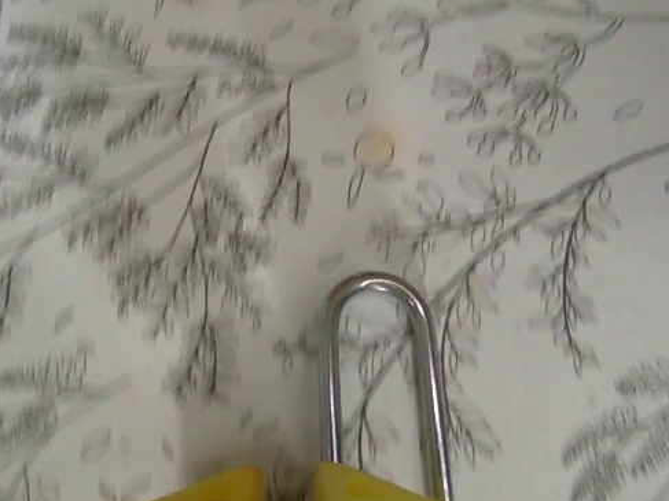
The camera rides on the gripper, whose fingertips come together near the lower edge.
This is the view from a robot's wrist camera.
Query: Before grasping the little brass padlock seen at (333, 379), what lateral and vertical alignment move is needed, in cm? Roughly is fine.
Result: The sideways and vertical offset from the gripper's axis to the little brass padlock seen at (333, 379) is 1 cm right and 1 cm up.
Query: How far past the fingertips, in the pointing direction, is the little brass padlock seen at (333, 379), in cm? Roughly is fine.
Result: Along the gripper's pointing direction, the little brass padlock seen at (333, 379) lies ahead of the fingertips by 2 cm.
